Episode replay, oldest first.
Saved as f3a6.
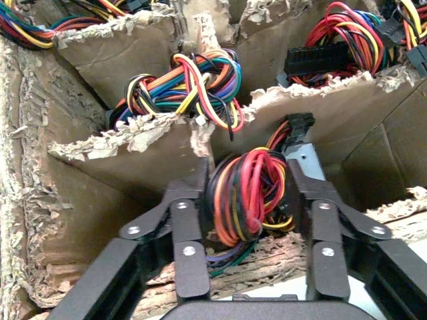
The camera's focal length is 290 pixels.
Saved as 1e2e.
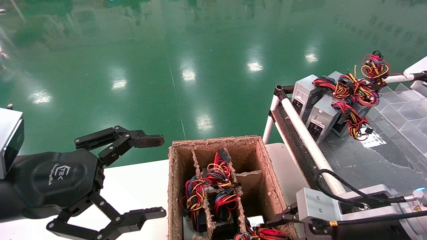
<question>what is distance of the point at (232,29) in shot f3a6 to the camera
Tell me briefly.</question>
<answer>8.9 inches.</answer>
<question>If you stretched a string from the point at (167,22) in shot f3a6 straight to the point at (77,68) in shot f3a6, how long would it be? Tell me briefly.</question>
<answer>It's about 2.9 inches.</answer>
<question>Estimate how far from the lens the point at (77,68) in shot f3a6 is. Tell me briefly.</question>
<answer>Its depth is about 8.6 inches.</answer>
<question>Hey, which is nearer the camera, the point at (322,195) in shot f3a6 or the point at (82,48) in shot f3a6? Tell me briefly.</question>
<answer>The point at (322,195) in shot f3a6.</answer>
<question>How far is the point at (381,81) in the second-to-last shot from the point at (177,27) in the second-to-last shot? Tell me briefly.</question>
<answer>Around 5.8 inches, point to point.</answer>
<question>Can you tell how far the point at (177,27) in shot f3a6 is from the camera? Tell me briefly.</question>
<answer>That's 8.4 inches.</answer>
